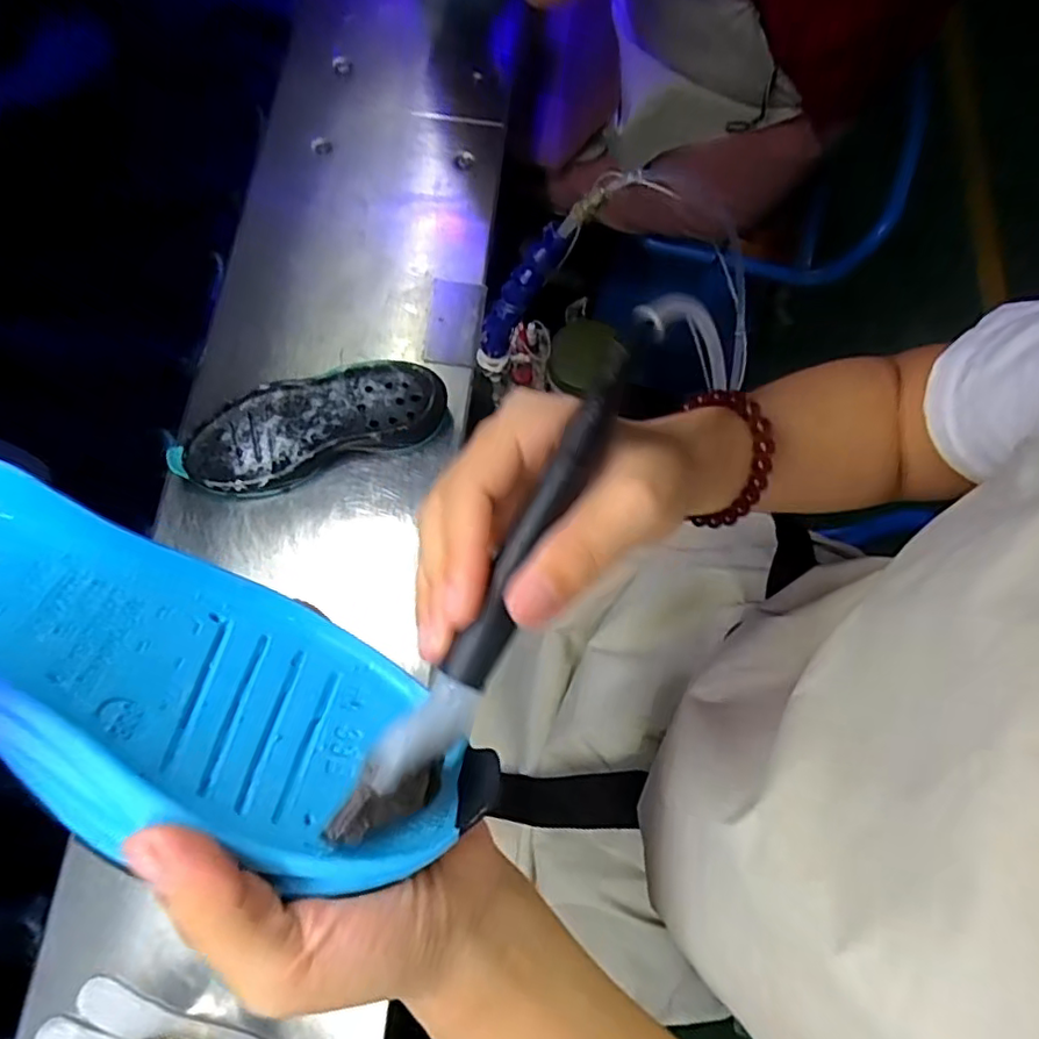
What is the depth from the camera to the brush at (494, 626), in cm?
19.4
